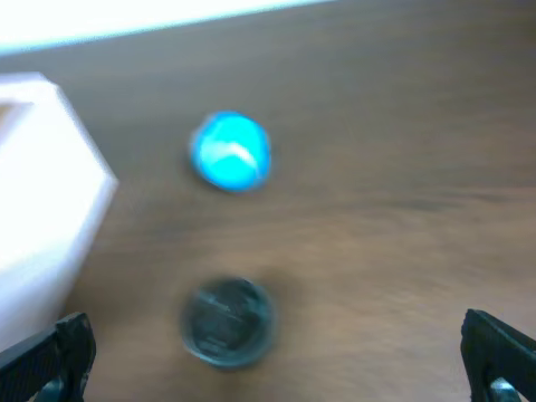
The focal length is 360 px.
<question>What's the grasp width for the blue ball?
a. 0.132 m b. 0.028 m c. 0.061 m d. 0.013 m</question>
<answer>c</answer>
